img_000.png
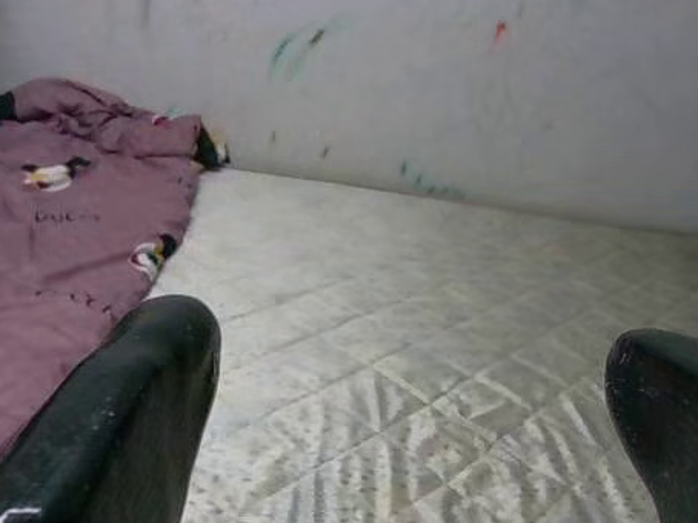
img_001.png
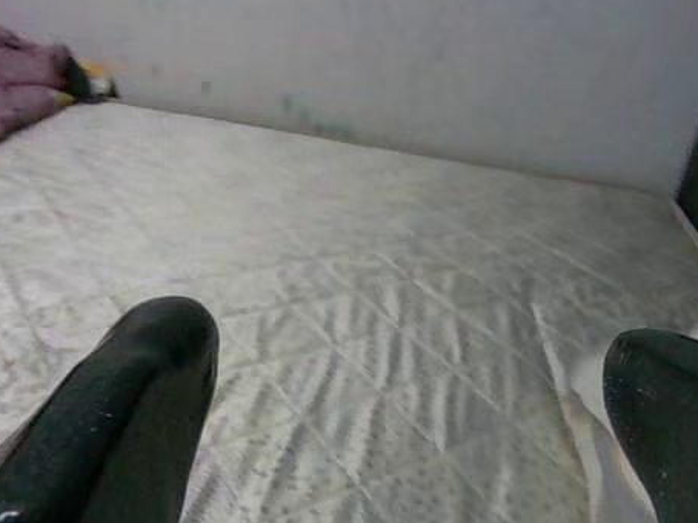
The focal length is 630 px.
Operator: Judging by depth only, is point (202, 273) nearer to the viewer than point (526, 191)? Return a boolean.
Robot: True
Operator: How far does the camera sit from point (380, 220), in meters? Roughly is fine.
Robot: 1.0
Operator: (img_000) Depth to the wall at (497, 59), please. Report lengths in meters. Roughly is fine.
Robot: 1.3
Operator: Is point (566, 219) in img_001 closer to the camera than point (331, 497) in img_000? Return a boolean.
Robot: False
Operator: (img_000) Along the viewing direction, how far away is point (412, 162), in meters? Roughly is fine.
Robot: 1.4
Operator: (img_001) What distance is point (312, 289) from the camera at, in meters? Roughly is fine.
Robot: 0.8
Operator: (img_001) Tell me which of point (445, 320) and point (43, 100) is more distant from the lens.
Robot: point (43, 100)
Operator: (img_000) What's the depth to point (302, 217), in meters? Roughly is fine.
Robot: 1.2
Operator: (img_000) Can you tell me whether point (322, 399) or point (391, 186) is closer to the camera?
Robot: point (322, 399)
